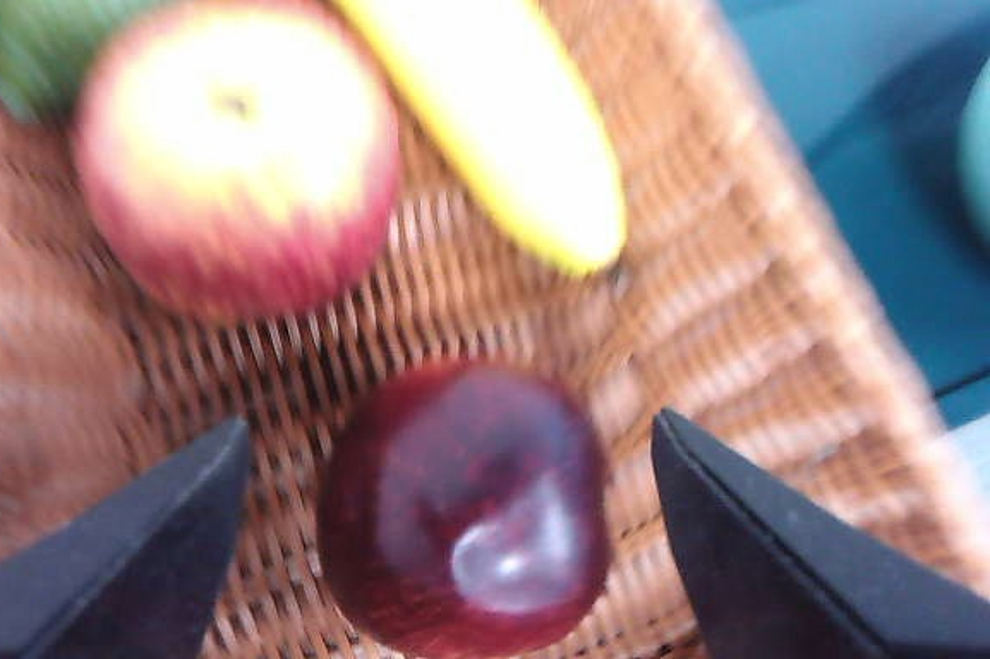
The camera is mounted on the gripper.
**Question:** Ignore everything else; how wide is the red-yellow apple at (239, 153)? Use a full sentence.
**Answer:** The width across the red-yellow apple at (239, 153) works out to 66 millimetres.

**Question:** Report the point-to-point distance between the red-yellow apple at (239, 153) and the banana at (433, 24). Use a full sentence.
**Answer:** The distance of the red-yellow apple at (239, 153) from the banana at (433, 24) is about 66 millimetres.

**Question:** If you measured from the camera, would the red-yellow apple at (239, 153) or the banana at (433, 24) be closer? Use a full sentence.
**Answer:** For the red-yellow apple at (239, 153) versus the banana at (433, 24), closer to the camera is the red-yellow apple.

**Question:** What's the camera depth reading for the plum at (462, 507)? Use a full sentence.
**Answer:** The depth of the plum at (462, 507) is 140 millimetres.

